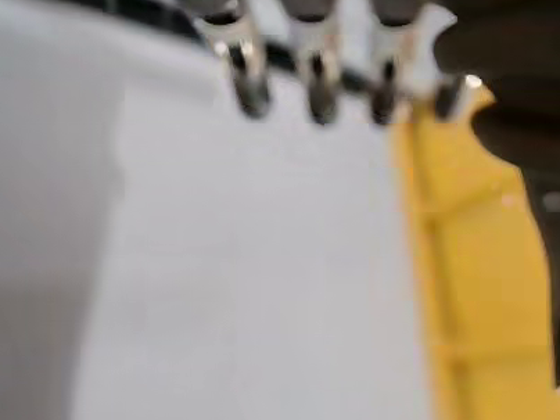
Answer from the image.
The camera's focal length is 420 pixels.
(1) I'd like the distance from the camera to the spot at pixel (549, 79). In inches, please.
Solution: The camera is separated from the spot at pixel (549, 79) by 2.1 inches.
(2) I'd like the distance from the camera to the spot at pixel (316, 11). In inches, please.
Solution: The camera is separated from the spot at pixel (316, 11) by 4.7 inches.
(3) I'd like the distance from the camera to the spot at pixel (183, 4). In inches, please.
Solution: The camera is separated from the spot at pixel (183, 4) by 4.7 inches.
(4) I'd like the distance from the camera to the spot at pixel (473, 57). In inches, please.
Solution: The camera is separated from the spot at pixel (473, 57) by 2.3 inches.
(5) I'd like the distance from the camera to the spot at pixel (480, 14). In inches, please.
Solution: The camera is separated from the spot at pixel (480, 14) by 2.2 inches.
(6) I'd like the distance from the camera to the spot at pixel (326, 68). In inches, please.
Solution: The camera is separated from the spot at pixel (326, 68) by 6.8 inches.
